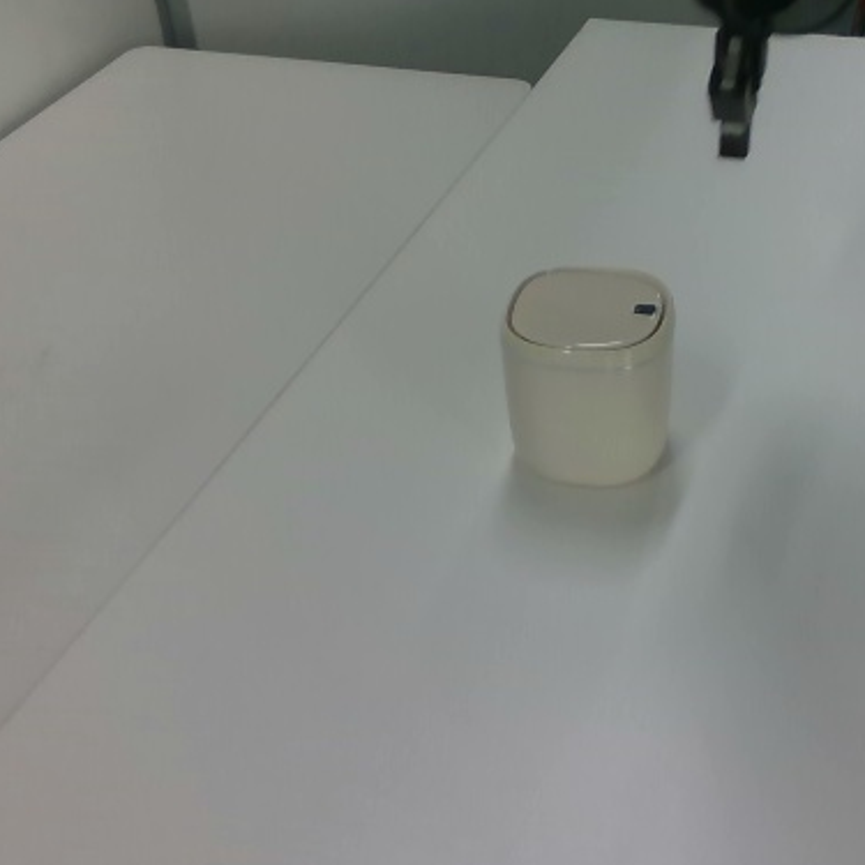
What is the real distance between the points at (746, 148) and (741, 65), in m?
0.088
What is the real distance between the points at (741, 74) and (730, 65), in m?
0.029
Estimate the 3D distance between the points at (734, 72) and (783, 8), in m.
0.053
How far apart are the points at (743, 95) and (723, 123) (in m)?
0.079
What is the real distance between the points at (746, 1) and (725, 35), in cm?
2.9
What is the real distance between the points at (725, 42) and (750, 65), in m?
0.032
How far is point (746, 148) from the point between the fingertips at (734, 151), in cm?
1.4
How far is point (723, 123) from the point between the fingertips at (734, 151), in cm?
3.0
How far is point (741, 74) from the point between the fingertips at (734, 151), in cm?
8.4
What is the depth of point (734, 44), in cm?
98.0
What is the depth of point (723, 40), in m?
0.979
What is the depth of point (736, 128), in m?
1.051
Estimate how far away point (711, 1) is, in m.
0.970
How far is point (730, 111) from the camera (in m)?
1.022
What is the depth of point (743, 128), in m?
1.054
